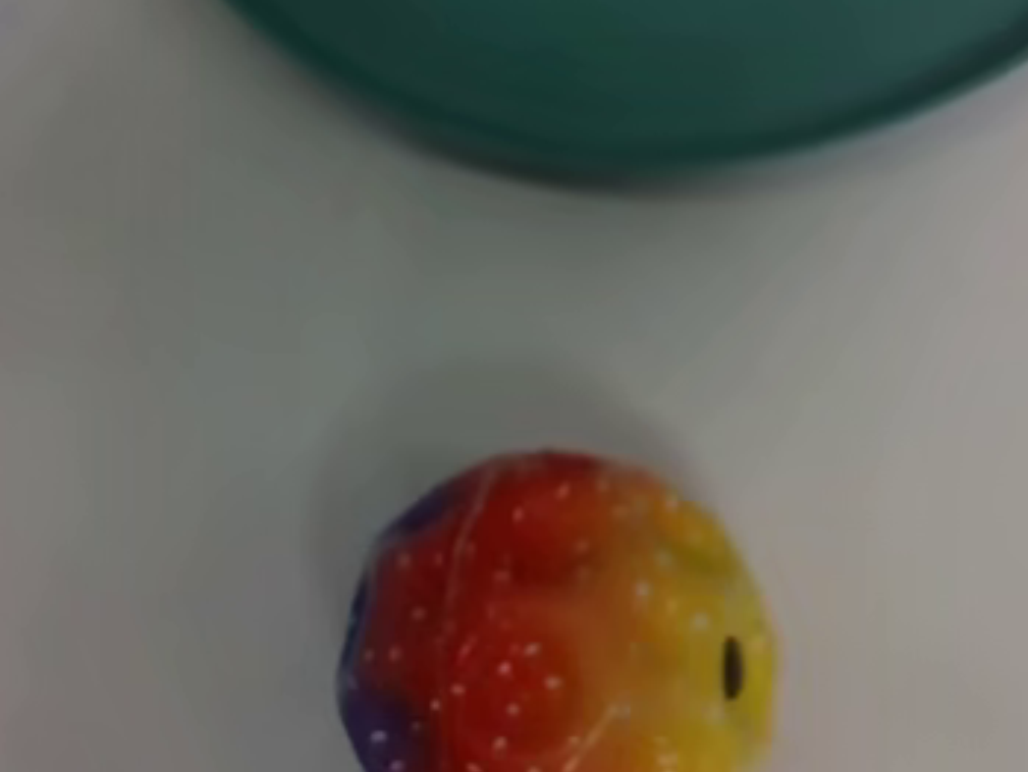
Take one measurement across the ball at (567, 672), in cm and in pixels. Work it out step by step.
Physical size ≈ 6.6 cm
Edge pixels: (365, 572), (758, 768)
Apparent size = √((758 − 365)² + (768 − 572)²) = 439 px
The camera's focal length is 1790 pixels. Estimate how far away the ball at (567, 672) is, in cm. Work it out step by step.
Distance from the camera = focal length × physical size ÷ apparent size = 1790 × 6.6 ÷ 439 = 26.9 cm
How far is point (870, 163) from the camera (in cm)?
32.6
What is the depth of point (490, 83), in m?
0.342
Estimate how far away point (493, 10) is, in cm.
34.6
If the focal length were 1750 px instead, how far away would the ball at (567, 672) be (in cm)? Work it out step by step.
Distance from the camera = focal length × physical size ÷ apparent size = 1750 × 6.6 ÷ 439 = 26.3 cm
